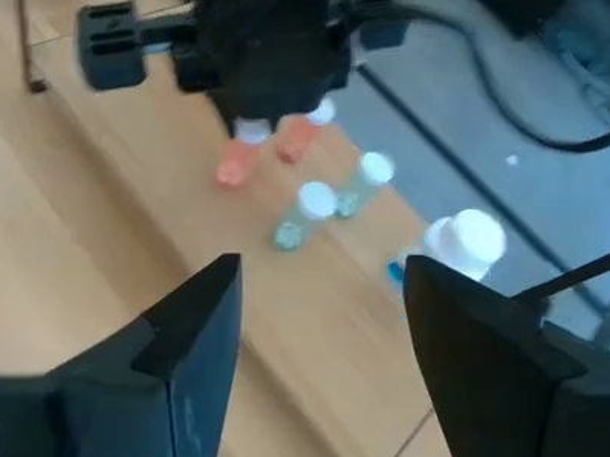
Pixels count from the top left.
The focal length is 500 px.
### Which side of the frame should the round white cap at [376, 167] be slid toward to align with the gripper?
Left.

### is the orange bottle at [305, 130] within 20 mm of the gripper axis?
No.

